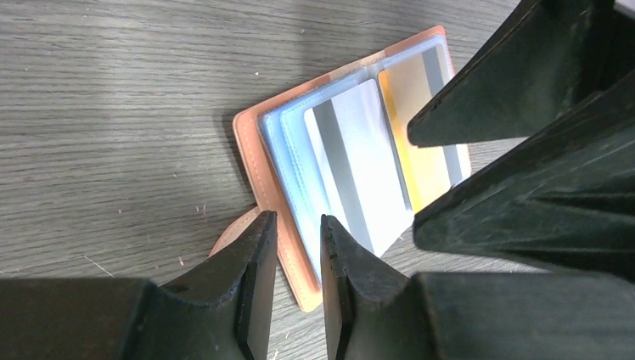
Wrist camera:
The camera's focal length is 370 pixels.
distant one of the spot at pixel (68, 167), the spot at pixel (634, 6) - The spot at pixel (634, 6).
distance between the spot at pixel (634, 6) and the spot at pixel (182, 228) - 55.4 cm.
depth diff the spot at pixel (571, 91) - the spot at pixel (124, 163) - 2.5 cm.
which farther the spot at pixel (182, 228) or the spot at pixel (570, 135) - The spot at pixel (182, 228).
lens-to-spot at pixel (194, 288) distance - 7.4 cm.
